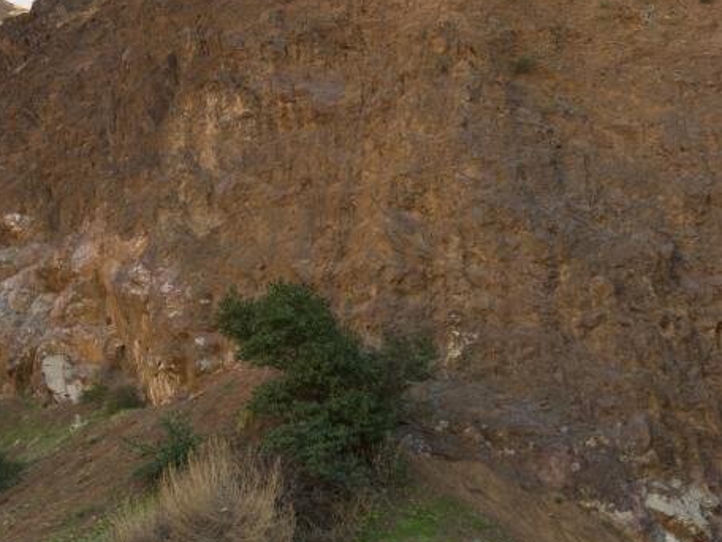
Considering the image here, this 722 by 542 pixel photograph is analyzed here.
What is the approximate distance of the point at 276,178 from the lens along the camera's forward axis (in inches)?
673

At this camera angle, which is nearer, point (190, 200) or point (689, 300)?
point (689, 300)

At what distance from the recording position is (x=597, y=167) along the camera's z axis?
15588mm

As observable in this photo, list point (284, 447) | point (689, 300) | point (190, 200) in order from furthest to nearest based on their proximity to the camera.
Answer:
1. point (190, 200)
2. point (689, 300)
3. point (284, 447)

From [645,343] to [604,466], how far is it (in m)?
1.86

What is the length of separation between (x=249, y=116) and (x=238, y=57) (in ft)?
3.94

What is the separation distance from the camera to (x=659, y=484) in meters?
12.9

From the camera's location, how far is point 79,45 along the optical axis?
21.9 metres

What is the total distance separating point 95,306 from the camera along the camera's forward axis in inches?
729

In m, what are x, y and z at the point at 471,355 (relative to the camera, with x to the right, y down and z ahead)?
(1.36, 1.04, 13.88)

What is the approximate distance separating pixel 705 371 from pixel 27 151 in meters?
13.1

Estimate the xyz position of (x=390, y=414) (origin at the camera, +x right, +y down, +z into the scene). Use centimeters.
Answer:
(33, 158, 1248)

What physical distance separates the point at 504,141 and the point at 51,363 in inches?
327

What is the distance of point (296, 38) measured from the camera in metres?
18.1

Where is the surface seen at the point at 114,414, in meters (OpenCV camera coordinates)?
(-3.67, 2.13, 16.85)

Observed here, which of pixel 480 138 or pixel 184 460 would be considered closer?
pixel 184 460

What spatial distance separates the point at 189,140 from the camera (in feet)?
60.2

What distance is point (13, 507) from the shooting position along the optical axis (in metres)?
14.0

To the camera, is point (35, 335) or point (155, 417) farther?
point (35, 335)

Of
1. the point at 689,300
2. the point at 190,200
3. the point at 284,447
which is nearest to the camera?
the point at 284,447

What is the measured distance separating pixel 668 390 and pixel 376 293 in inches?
154

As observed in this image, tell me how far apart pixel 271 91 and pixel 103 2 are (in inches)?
268

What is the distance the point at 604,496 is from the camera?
12.6 metres
